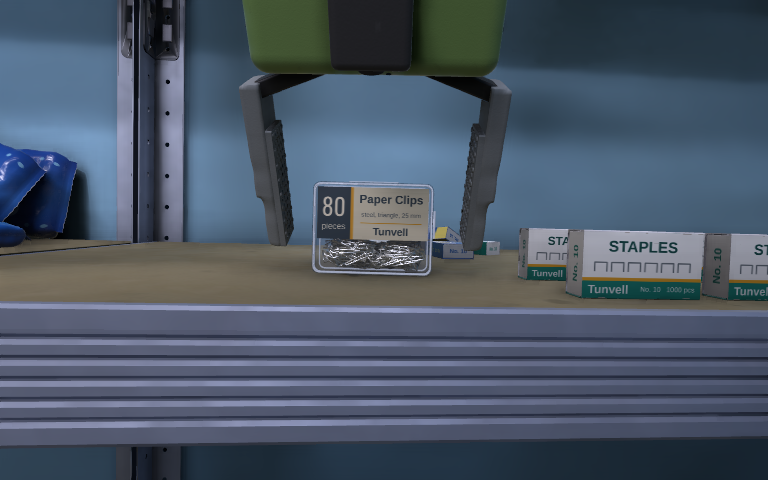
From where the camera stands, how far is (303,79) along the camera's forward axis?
0.204 m

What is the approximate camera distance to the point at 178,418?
14.0 centimetres

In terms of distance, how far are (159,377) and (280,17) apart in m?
0.146

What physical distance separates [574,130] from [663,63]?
154mm

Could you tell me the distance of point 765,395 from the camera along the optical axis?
15.6 cm

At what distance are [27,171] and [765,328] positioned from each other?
60.1cm

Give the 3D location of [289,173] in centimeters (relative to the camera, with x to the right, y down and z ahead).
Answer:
(-12.1, -8.5, 53.9)

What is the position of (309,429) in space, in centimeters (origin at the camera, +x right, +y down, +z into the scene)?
(-2.5, 6.4, 14.3)

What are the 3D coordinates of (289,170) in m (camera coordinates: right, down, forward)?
(-0.120, -0.089, 0.539)

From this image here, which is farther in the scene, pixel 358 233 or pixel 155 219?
pixel 155 219

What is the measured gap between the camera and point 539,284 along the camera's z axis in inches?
8.56

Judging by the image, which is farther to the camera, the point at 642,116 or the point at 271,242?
the point at 642,116

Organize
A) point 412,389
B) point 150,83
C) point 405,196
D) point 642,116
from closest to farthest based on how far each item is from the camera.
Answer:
point 412,389, point 405,196, point 150,83, point 642,116

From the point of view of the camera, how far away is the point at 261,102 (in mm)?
209

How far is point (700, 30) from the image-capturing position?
573 mm

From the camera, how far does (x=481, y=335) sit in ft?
0.478

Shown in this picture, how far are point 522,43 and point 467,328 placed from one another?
0.524 m

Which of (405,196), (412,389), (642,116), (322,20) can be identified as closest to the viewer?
(412,389)

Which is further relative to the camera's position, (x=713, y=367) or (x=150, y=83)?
(x=150, y=83)

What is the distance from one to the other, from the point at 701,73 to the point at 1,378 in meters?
0.758

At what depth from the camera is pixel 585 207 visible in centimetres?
57.0

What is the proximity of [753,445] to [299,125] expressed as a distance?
2.541 ft

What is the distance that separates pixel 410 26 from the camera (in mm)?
159
